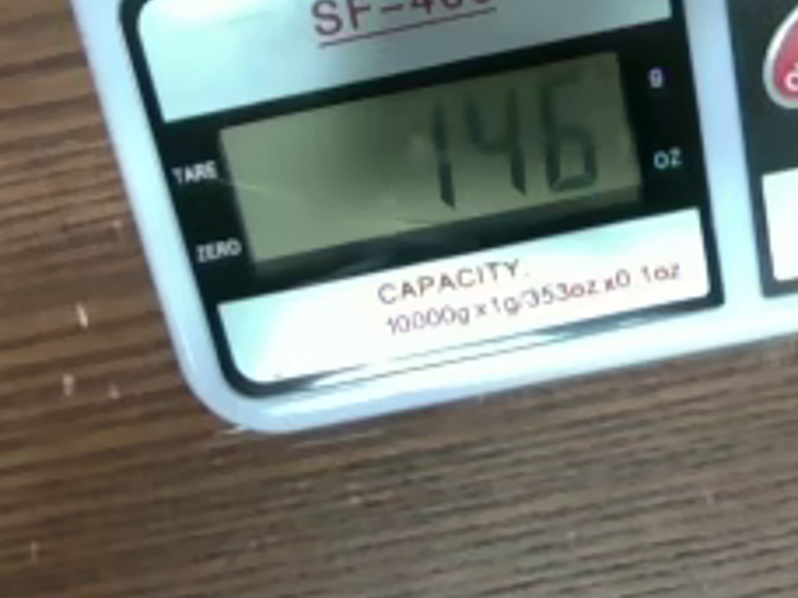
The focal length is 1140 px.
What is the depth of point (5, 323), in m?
0.17
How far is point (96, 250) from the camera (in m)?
0.17
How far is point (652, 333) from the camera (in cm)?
15.5
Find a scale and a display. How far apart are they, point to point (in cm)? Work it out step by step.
Scale: pixel (670, 26), depth ~ 14.2 cm
Display: pixel (491, 148), depth ~ 14.7 cm
Difference in the image plane ~ 2.7 cm
Depth difference = 14.7 - 14.2 = 0.5 cm
Straight-line distance = sqrt(difference in the image plane**2 + depth difference**2) = sqrt(2.7**2 + 0.5**2) = 2.7 cm
